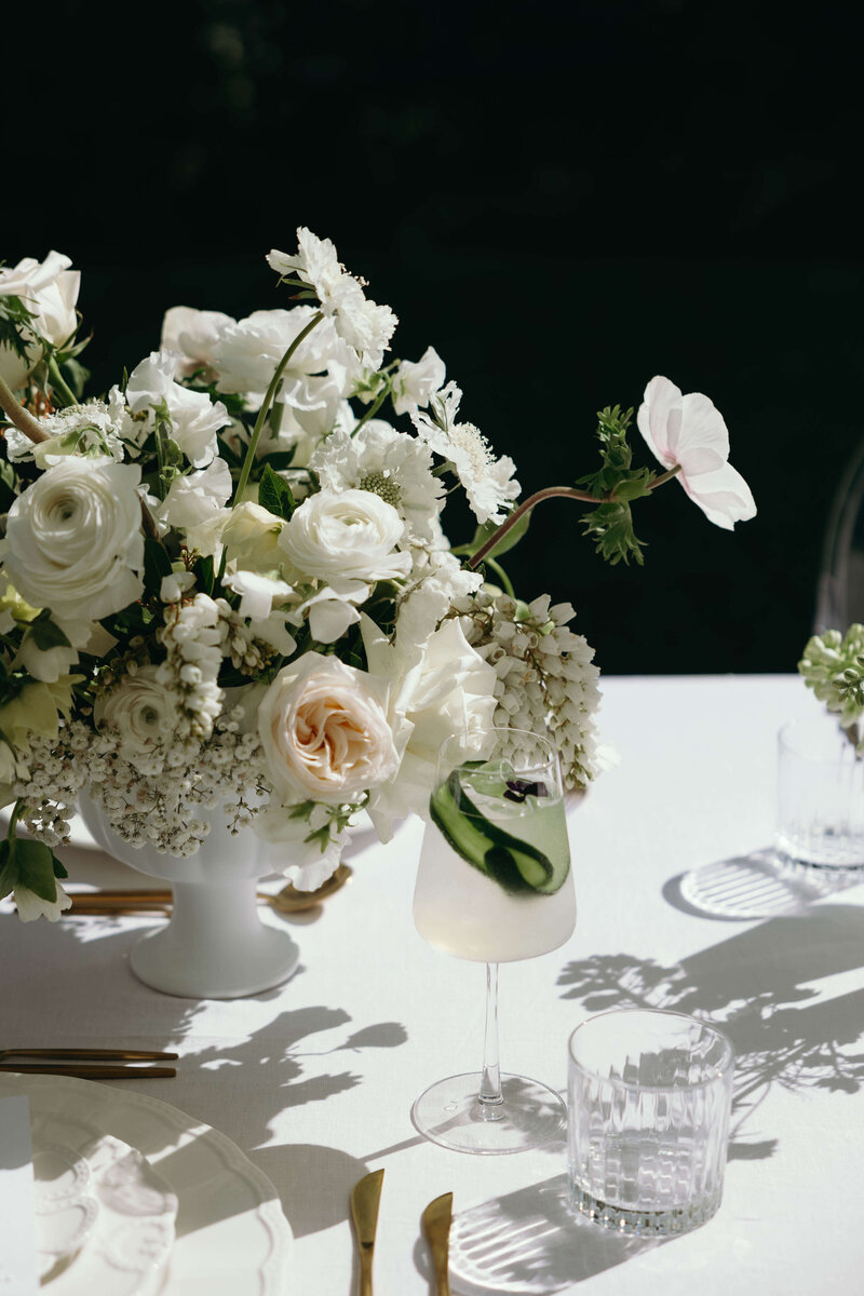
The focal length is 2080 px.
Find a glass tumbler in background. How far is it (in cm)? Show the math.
Pixel: (649, 1120)
Opposite edges: (649, 1011), (649, 1237)
Size in pixels = 1237 - 1011 = 226 px
Real size ≈ 11.0 cm
Distance from the camera = focal length · real size / size in pixels = 2080 · 11.0 / 226 = 101.2 cm
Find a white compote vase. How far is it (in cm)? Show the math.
Pixel: (206, 914)
Opposite edges: (84, 795), (258, 991)
Size in pixels = √((258 - 84)² + (991 - 795)²) = 262 px
Real size ≈ 15.6 cm
Distance from the camera = focal length · real size / size in pixels = 2080 · 15.6 / 262 = 123.8 cm
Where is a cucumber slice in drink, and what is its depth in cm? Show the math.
Pixel: (493, 844)
Opposite edges: (432, 797), (553, 892)
Size in pixels = √((553 - 432)² + (892 - 797)²) = 154 px
Real size ≈ 7.8 cm
Distance from the camera = focal length · real size / size in pixels = 2080 · 7.8 / 154 = 105.4 cm
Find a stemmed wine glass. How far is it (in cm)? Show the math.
Pixel: (493, 919)
Opposite edges: (488, 1152), (500, 728)
Size in pixels = √((500 - 488)² + (1152 - 728)²) = 424 px
Real size ≈ 21.6 cm
Distance from the camera = focal length · real size / size in pixels = 2080 · 21.6 / 424 = 106.0 cm
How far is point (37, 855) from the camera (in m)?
1.09
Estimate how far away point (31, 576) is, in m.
1.02
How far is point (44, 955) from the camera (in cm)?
127.1
